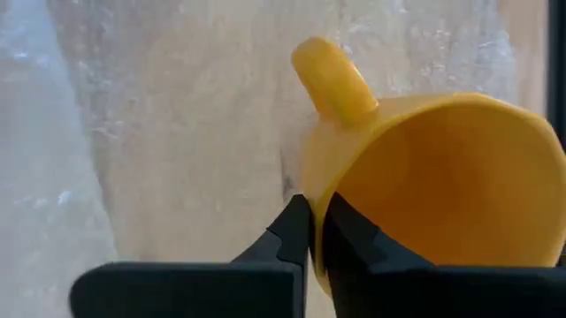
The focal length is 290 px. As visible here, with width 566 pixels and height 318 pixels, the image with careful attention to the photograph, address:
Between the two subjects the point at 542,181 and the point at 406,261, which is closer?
the point at 406,261

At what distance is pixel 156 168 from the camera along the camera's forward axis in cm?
20.2

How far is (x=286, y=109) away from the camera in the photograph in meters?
0.20

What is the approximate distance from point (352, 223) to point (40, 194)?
22.7cm

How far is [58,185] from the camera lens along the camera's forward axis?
20.0cm

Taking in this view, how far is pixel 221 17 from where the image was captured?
0.644ft

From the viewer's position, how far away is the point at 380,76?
201mm

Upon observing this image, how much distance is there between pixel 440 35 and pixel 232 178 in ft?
0.59

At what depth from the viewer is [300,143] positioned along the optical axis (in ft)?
0.67

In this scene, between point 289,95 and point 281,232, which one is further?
point 289,95

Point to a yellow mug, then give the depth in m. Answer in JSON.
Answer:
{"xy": [424, 177], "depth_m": 0.140}

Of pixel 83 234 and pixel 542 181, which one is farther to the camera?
pixel 83 234

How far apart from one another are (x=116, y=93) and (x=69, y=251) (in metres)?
0.12

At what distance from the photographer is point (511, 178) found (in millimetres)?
114

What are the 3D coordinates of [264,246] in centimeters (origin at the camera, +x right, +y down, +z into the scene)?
(-0.5, 2.0, 6.6)

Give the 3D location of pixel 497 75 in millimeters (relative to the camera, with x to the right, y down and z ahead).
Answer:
(151, -62, 202)

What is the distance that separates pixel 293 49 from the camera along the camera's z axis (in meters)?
0.20

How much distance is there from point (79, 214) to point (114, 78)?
0.10m
